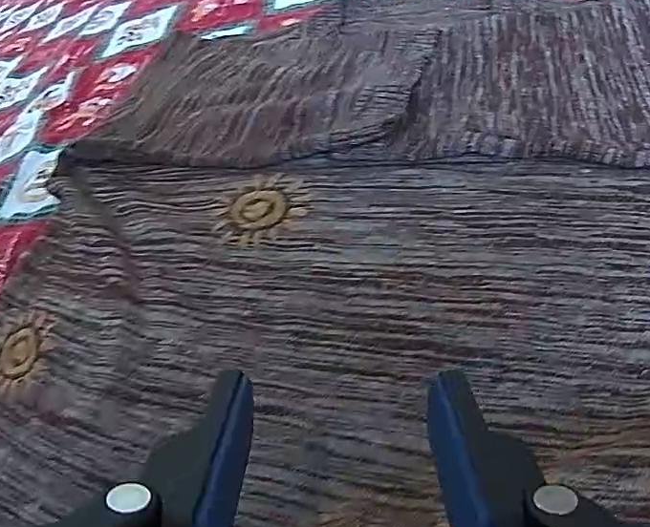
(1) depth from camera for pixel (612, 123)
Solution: Somewhere near 27.1 cm.
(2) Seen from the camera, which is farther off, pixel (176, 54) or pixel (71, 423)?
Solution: Pixel (176, 54).
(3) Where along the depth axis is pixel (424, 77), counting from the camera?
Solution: Roughly 35.0 cm.
